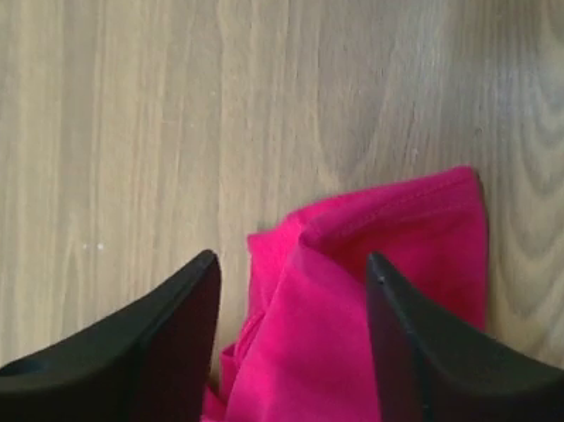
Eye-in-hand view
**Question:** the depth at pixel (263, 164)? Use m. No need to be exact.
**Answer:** ~0.22 meters

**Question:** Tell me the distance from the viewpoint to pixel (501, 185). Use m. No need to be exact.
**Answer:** ~0.17 meters

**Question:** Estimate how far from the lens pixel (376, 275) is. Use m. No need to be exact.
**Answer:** ~0.13 meters

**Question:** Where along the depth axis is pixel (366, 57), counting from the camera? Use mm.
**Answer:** ~190 millimeters

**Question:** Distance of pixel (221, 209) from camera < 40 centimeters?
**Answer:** yes

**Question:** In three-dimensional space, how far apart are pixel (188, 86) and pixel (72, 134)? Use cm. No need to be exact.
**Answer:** ~7 centimeters

